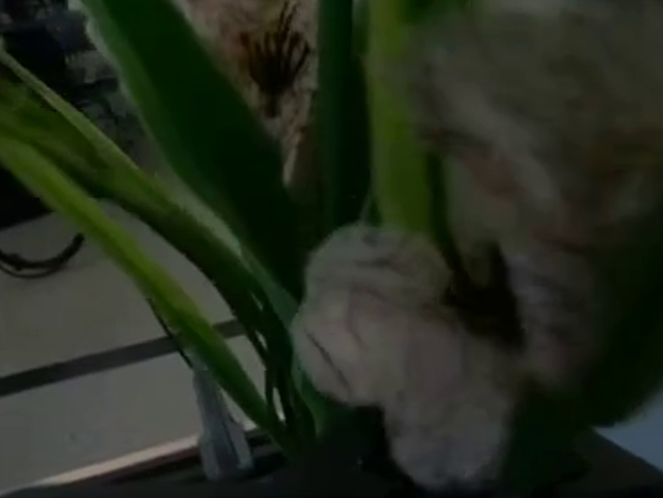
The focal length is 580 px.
Which lies at the greater depth: pixel column 590, row 455 or pixel column 26, row 371? Answer: pixel column 26, row 371
Which lies at the greater depth: pixel column 2, row 468 or pixel column 33, row 333? Answer: pixel column 33, row 333
So how far away from us is pixel column 78, row 385 in this picture (m)? Answer: 1.63
How far is pixel column 101, row 382 from me, looking through this camera (m)? Answer: 1.63
Checking: how far is pixel column 36, row 426 from my camera right now (m)? Answer: 1.53
For the log: distance between pixel column 33, row 333 and pixel column 78, row 385 (m)? Answer: 0.31
